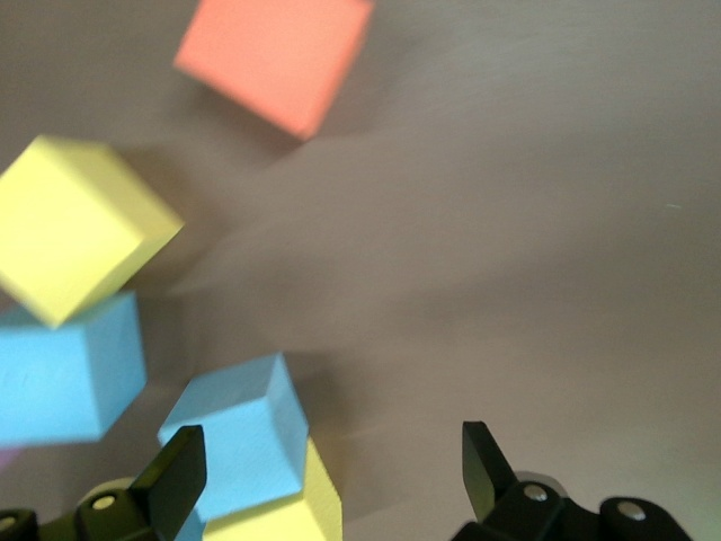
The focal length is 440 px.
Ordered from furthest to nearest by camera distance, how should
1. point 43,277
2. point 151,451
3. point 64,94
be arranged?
1. point 151,451
2. point 64,94
3. point 43,277

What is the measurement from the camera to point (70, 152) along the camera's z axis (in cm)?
20.1

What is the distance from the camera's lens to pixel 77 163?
7.85 inches

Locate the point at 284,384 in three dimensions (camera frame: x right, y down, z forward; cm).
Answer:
(-4.8, 6.8, 26.4)

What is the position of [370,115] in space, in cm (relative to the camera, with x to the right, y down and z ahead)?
(0.4, -9.0, 25.0)

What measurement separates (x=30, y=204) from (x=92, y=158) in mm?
41

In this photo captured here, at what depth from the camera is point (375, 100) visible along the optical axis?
0.248 m

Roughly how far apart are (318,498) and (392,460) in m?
0.064

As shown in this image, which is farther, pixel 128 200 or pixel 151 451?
pixel 151 451

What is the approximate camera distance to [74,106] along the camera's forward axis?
237 mm

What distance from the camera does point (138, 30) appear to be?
0.231m

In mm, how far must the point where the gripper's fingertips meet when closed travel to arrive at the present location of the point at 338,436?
143

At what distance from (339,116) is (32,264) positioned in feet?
0.558

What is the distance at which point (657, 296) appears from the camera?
0.950 ft

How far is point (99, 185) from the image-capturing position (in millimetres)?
202

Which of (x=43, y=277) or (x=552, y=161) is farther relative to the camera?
(x=552, y=161)

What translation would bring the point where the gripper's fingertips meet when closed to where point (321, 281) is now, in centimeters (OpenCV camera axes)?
(-1.5, -5.4, 10.6)

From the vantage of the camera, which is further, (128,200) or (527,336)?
(527,336)

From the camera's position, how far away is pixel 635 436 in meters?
0.315

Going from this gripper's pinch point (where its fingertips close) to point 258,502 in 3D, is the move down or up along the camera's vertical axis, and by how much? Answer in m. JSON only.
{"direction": "down", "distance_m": 0.064}

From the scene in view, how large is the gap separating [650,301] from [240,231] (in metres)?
0.271

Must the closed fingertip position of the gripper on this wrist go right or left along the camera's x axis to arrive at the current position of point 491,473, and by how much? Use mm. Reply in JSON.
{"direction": "right", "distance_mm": 45}

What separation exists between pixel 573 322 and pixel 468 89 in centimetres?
16.5

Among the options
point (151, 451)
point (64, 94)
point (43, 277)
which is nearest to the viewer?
point (43, 277)

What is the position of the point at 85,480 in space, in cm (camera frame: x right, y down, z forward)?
(-18.6, 14.0, 28.9)

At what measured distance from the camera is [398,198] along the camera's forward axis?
26.2 cm

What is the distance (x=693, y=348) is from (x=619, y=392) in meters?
0.059
